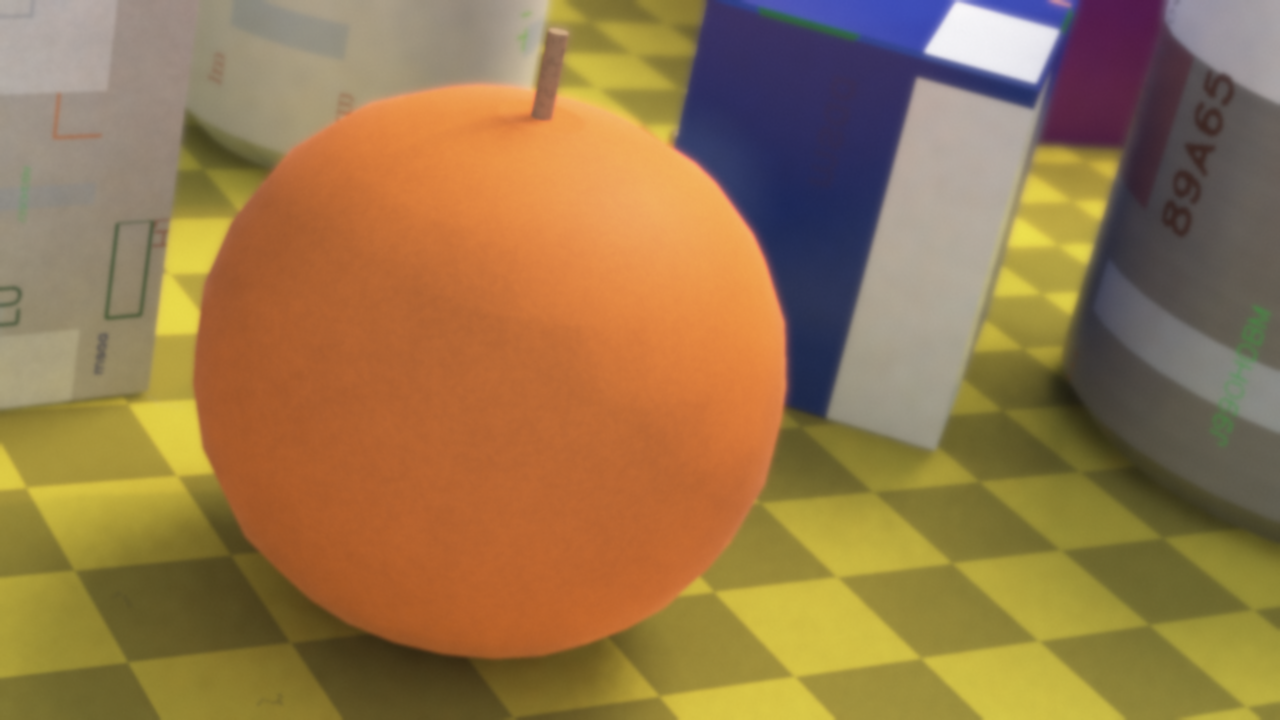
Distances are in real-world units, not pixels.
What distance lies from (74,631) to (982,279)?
143 mm

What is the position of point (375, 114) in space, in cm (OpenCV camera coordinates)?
(-3.0, -2.8, 26.8)

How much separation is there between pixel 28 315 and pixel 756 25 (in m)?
0.110

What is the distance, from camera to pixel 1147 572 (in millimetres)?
338

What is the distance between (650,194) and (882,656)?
76 mm

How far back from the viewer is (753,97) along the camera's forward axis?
1.132 feet

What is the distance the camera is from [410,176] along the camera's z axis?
0.254 metres

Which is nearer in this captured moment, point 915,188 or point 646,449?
point 646,449

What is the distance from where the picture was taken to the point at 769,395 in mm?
268

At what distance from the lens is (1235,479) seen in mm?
349

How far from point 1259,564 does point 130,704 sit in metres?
0.171

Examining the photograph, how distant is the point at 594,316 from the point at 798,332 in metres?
0.112

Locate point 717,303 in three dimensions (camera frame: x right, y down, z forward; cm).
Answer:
(0.8, -0.6, 25.8)

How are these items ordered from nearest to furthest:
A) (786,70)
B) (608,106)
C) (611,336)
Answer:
1. (611,336)
2. (786,70)
3. (608,106)

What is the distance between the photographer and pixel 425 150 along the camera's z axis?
0.257m

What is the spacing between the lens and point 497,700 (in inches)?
10.83

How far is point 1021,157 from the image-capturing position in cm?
34.3

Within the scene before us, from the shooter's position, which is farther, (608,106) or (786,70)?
(608,106)

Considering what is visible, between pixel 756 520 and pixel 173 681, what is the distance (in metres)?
0.093

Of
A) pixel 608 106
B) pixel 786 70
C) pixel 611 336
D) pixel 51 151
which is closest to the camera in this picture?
pixel 611 336

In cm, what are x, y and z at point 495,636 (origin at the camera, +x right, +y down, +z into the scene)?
(-1.6, 3.1, 26.2)

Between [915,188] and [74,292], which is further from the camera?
[915,188]

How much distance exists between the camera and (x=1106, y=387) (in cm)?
36.6
